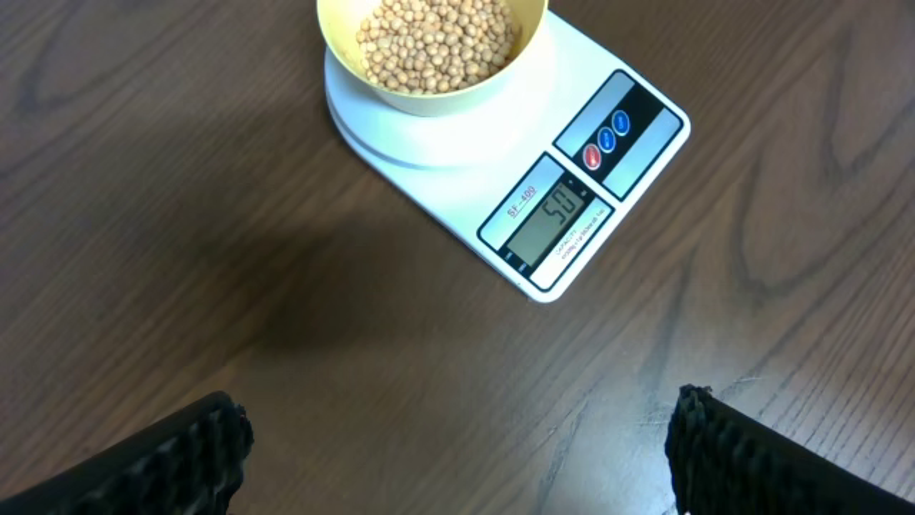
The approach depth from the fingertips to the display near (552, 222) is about 0.187 m.
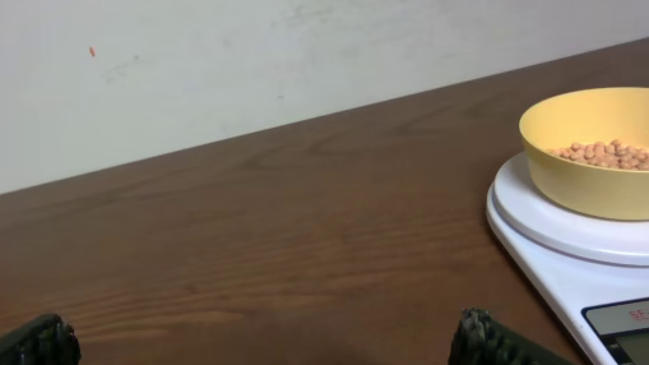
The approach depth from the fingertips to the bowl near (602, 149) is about 0.224 m.
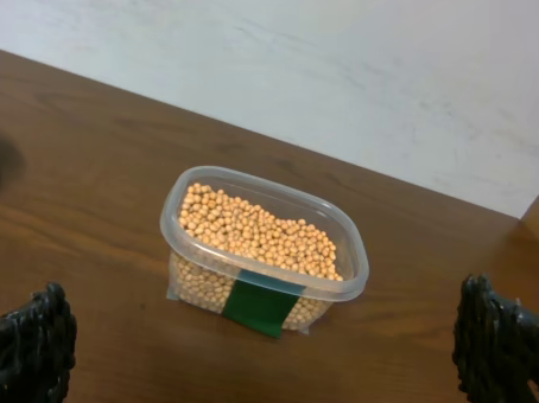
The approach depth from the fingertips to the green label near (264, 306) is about 0.145 m.
